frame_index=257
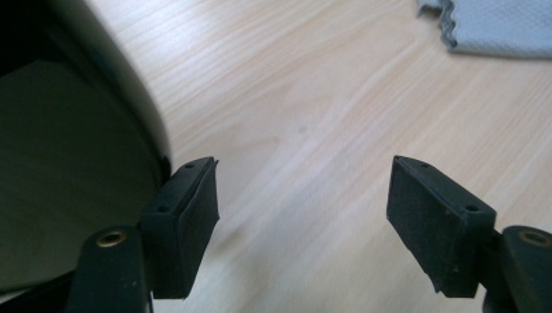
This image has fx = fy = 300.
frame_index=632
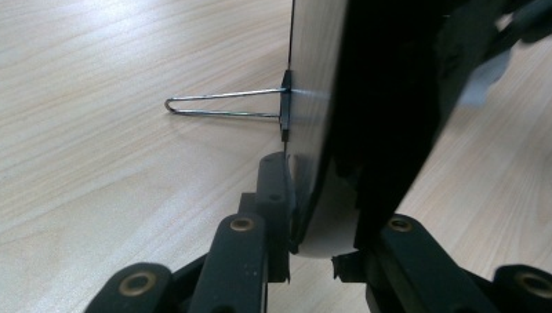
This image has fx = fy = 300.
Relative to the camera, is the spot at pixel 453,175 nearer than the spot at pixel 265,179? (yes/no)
no
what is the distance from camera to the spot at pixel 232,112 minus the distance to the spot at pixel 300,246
11.9 cm
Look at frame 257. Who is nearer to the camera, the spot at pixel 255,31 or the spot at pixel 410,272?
the spot at pixel 410,272
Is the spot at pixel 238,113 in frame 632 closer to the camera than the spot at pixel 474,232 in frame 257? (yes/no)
no
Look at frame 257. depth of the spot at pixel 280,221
13.6 cm
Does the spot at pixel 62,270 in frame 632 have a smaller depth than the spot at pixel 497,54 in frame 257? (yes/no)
yes
